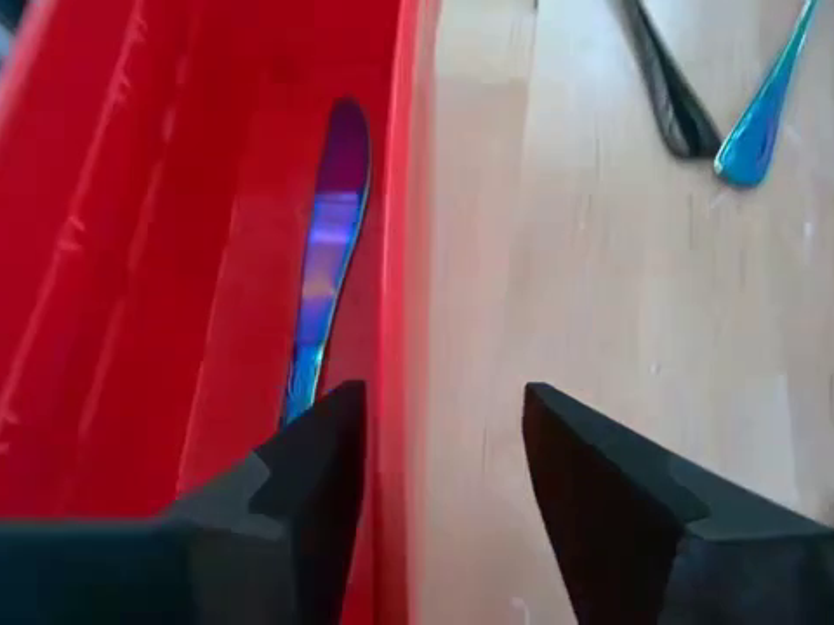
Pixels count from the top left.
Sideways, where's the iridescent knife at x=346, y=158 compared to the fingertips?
left by 2.9 centimeters
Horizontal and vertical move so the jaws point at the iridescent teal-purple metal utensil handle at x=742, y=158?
right by 11.7 centimeters and up by 3.5 centimeters
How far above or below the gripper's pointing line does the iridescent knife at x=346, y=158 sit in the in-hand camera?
up by 3.3 centimeters
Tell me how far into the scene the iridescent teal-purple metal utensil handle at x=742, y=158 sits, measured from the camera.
approximately 20.6 centimeters
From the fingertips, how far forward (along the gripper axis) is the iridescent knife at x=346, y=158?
approximately 12.8 centimeters
